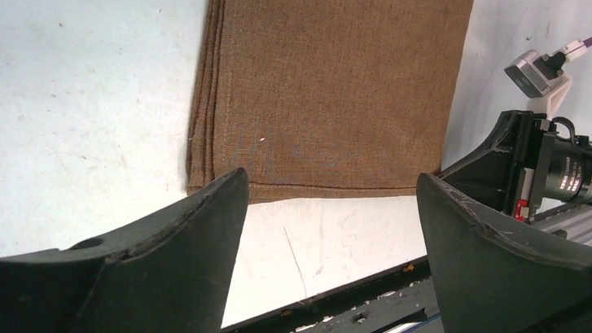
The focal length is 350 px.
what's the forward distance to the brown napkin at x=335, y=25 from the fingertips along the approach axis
157mm
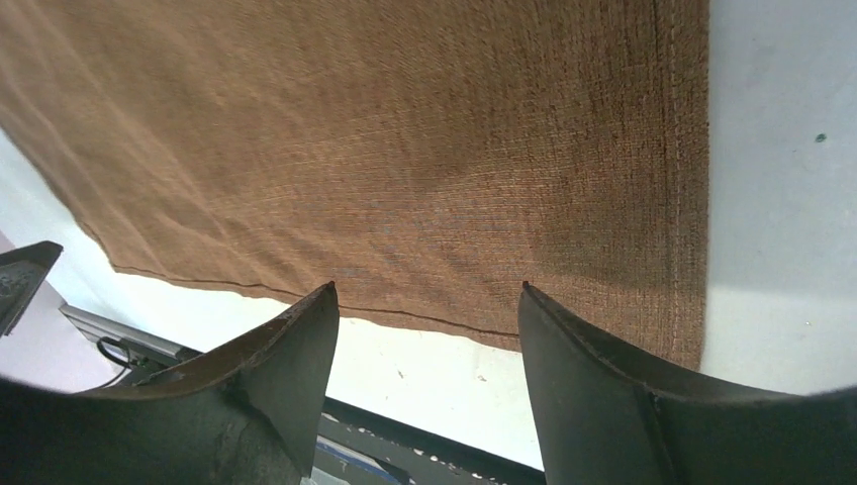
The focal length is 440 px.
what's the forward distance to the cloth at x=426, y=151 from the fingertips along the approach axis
38mm
